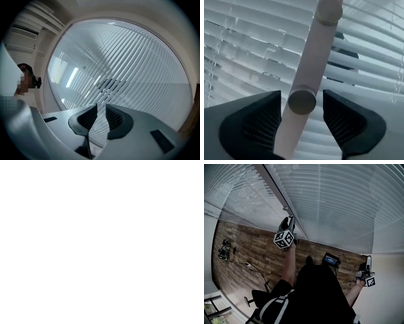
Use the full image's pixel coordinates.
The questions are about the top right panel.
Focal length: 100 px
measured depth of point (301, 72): 11.8 cm
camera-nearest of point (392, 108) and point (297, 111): point (297, 111)
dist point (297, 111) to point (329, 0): 13.8 cm
